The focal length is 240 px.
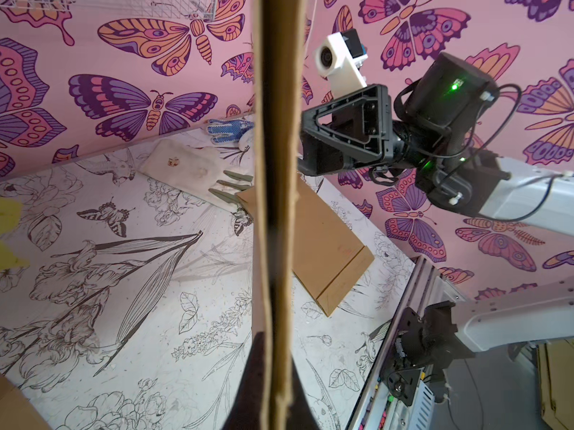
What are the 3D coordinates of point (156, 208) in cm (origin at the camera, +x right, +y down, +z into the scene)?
(-28.1, -1.4, 50.2)

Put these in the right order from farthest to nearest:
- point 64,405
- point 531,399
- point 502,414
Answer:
point 531,399 → point 502,414 → point 64,405

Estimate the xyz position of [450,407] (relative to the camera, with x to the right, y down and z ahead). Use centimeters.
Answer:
(34.1, 37.9, 53.9)

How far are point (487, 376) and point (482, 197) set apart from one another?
56.9 centimetres

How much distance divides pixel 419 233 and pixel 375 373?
0.422 m

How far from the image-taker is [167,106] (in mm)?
604

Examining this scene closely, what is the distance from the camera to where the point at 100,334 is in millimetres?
352

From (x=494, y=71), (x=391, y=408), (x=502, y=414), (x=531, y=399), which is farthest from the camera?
(x=531, y=399)

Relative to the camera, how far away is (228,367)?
0.401 meters

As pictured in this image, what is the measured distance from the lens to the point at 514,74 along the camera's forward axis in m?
0.514

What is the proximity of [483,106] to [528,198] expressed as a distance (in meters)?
0.112

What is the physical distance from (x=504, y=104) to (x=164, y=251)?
0.761m

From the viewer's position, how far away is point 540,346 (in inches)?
29.71

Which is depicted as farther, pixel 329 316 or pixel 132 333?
pixel 329 316

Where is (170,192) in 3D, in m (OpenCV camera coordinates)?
(-0.268, -0.047, 0.537)

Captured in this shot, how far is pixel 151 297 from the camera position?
1.339 feet

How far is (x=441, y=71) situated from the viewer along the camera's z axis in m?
0.262

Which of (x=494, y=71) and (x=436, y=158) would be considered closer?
(x=436, y=158)

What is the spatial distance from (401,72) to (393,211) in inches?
14.38

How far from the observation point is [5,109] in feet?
1.199

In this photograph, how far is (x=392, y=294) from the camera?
648mm

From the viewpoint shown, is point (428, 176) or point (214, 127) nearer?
point (428, 176)

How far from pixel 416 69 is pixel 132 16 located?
621mm
